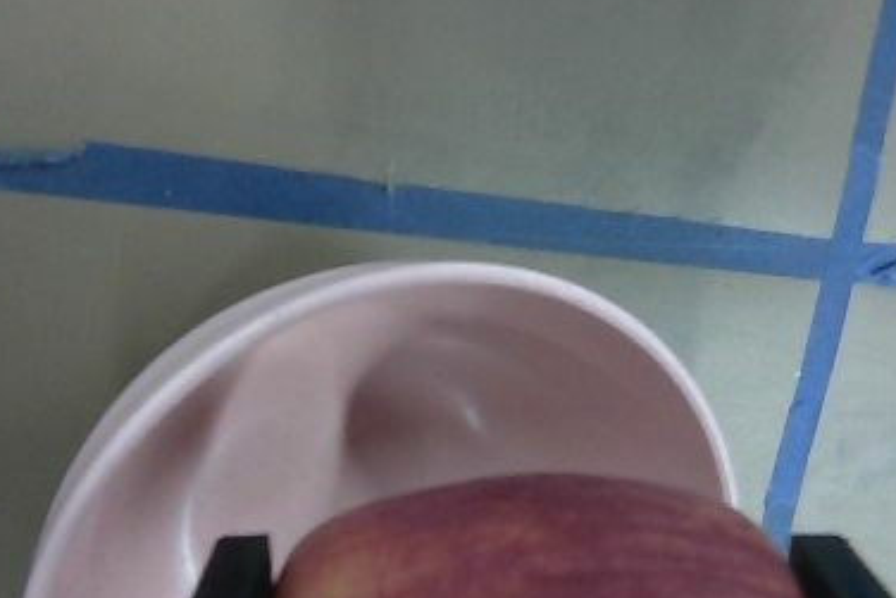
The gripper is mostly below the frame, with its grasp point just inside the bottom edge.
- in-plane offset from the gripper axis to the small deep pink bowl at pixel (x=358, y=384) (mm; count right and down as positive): (-30, -13)
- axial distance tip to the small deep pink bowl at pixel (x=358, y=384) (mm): 63
